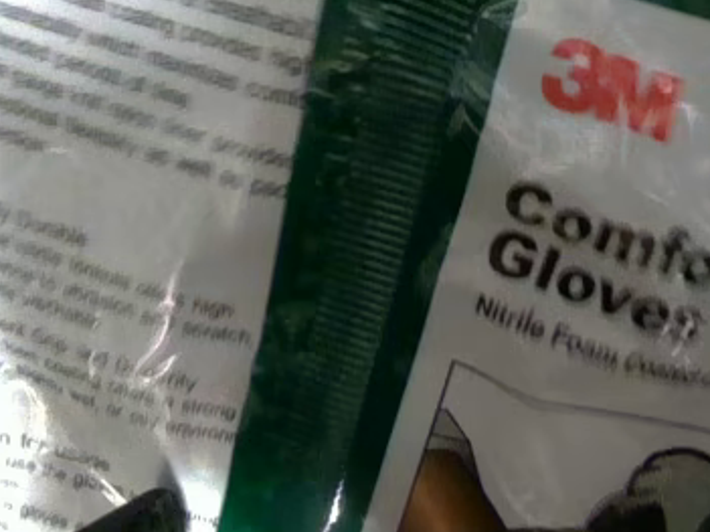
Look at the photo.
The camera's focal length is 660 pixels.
Depth to the point at <280, 263>, please.
8.9 centimetres
Find out if the point at <352, 55> is farther than 7 centimetres from the camera
Yes
the point at <69, 387> further than 4.4 centimetres from cam
Yes
What distance is the point at <439, 9> from the camera at?
8.0 centimetres
The point at <666, 314> or the point at <77, 397>: which one is nearer the camera?
The point at <666, 314>
depth from camera for the point at <251, 201>
8.8 centimetres
Estimate, in the real 3D scene, the distance from the point at <77, 397> to the point at <251, 201>.
3.9 centimetres
